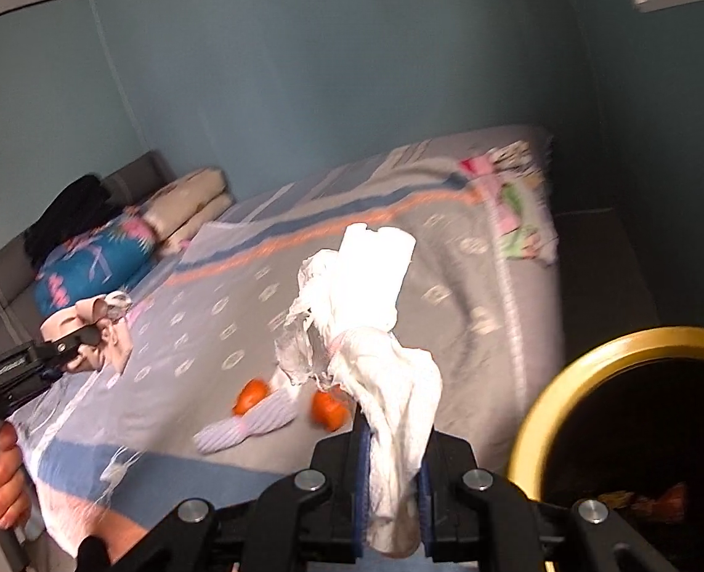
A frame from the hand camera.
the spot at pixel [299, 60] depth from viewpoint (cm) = 164
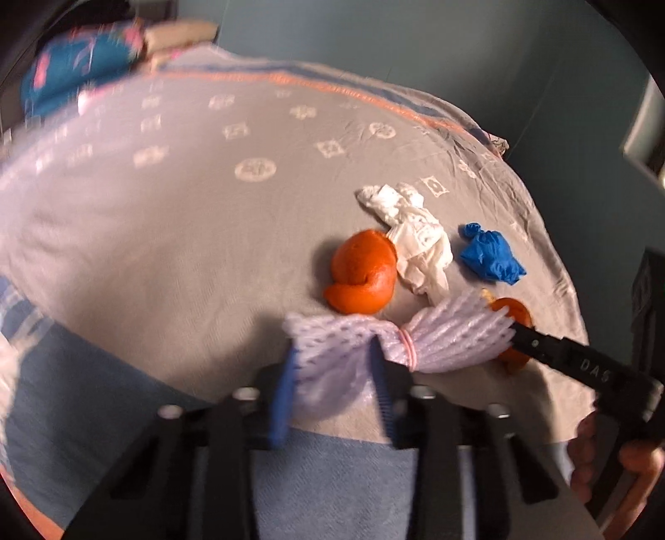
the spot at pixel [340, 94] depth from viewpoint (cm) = 45
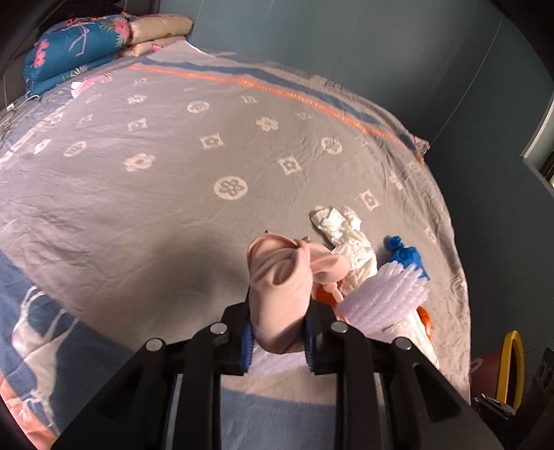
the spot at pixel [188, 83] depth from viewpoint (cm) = 41
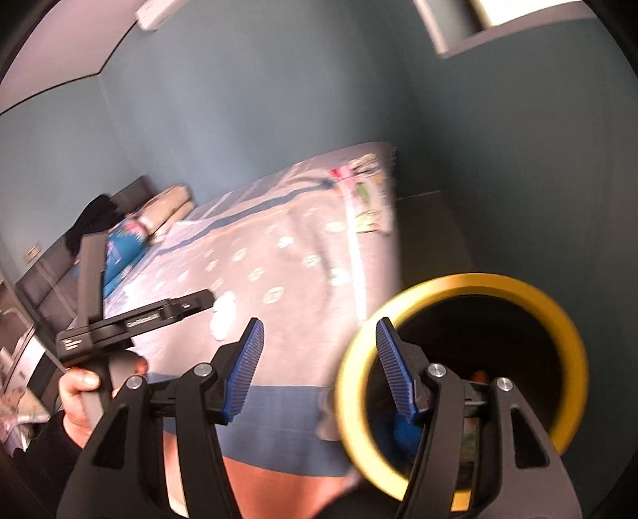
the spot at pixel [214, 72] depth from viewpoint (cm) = 132
